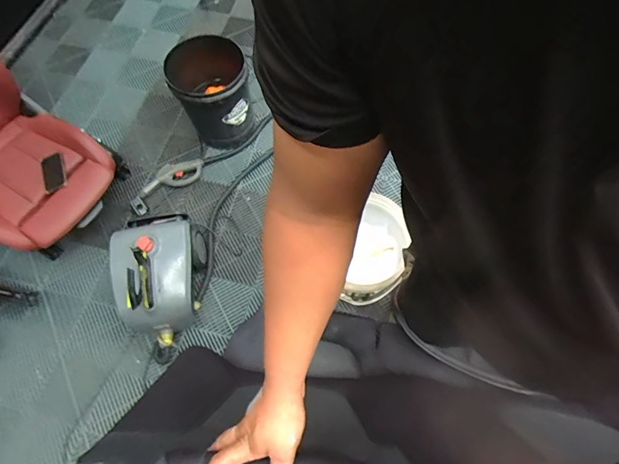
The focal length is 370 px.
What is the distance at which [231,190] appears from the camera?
162.3 cm

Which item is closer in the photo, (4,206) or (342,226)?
(342,226)

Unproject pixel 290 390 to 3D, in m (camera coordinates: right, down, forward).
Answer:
(-0.023, 0.191, 0.445)

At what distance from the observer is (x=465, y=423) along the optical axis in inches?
36.41

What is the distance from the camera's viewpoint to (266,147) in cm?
169.9

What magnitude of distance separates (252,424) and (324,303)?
0.18 m

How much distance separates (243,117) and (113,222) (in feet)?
2.33

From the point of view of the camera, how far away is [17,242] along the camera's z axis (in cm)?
132.1

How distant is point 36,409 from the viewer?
127.6cm

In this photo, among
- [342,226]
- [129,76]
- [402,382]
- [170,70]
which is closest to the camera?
[342,226]

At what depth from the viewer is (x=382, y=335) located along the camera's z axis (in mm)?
1216

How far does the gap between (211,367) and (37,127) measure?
51.13 inches

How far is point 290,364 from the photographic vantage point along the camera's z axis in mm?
436

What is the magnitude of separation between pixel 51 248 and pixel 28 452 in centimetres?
68.9

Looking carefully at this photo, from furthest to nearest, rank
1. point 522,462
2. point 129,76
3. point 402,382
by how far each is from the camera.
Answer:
point 129,76
point 402,382
point 522,462

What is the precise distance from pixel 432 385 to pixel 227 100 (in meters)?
1.26

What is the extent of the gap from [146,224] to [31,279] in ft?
1.74

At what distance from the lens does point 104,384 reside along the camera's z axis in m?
1.32

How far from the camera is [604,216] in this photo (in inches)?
7.68

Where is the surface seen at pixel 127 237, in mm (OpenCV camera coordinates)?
(-614, 18, 1267)

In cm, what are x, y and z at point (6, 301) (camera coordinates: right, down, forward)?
(-109.6, 25.1, 137.2)

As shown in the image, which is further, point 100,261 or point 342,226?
point 100,261

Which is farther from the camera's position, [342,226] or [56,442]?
[56,442]
